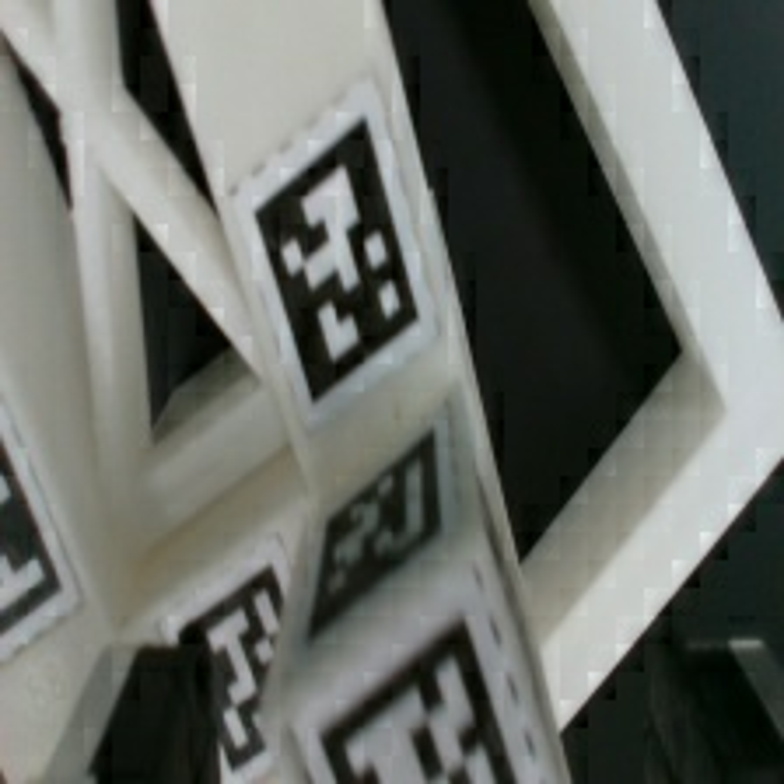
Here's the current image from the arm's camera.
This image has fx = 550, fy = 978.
How wide is the square tag at 327,232, so I know how far to open the claw? Reply in plain English.
Measured across, the square tag at 327,232 comes to 0.025 m.
depth from camera for the square tag at 327,232
Reply in plain English.
From the look of it, the square tag at 327,232 is 0.086 m from the camera.
